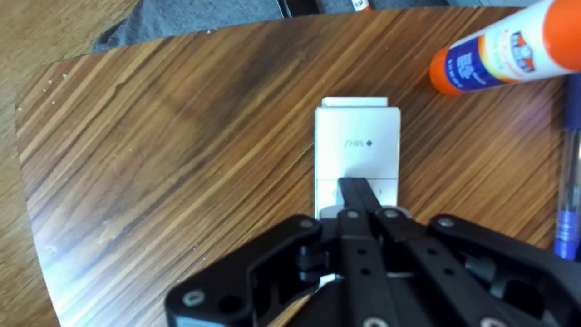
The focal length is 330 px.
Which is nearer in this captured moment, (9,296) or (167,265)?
(167,265)

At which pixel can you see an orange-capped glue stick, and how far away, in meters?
(499, 50), 0.126 meters

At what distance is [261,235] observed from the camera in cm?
11.3

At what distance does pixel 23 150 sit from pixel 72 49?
1130 millimetres

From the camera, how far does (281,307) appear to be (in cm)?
11.1

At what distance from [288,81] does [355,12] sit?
0.167 ft

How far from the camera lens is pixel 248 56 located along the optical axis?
17.8 cm

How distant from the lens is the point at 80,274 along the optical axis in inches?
7.36

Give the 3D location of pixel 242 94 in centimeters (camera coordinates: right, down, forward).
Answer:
(-2.7, -3.9, 18.0)

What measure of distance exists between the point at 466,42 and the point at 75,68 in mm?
194

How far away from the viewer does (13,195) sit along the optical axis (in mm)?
1118

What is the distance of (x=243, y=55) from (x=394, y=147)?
9.3cm

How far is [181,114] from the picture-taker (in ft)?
0.59

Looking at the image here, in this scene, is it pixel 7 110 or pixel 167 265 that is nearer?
pixel 167 265

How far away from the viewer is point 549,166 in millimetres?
194

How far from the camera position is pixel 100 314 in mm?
190

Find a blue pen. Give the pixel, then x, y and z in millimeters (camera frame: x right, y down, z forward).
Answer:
[568, 195], at (157, 17, 190)

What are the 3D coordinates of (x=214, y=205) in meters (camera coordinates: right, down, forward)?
(-0.044, 0.022, 0.186)

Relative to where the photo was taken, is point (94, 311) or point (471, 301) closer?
point (471, 301)

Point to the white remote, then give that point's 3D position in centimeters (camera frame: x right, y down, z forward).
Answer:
(358, 145), at (3.4, -1.0, 16.9)
